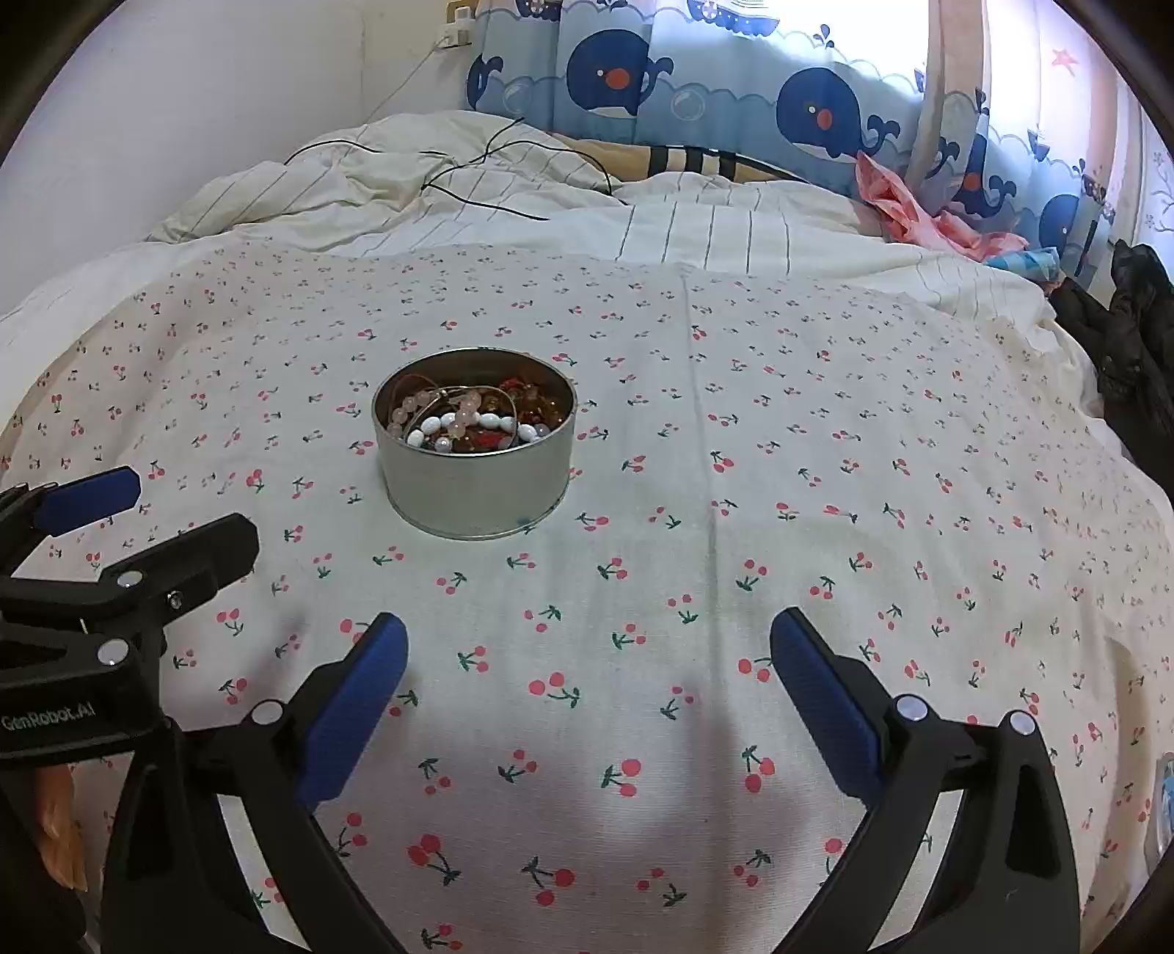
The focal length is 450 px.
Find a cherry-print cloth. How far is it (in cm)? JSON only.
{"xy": [593, 766], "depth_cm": 13.0}
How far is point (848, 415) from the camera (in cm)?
26.2
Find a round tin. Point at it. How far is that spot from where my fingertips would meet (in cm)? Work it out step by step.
Where the fingertips would meet: pixel (592, 616), depth ≈ 12.9 cm
Round tin: pixel (491, 494), depth ≈ 18.8 cm
Forward = object depth - fingertip depth = 18.8 - 12.9 = 5.9 cm
Right of the fingertips ≈ -4.2 cm
Down from the fingertips ≈ -3.5 cm
Straight-line distance = sqrt(forward^2 + right^2 + down^2) = sqrt(5.9^2 + (-4.2)^2 + (-3.5)^2) = 8.0 cm
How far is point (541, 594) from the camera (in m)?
0.178
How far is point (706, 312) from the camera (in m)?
0.358
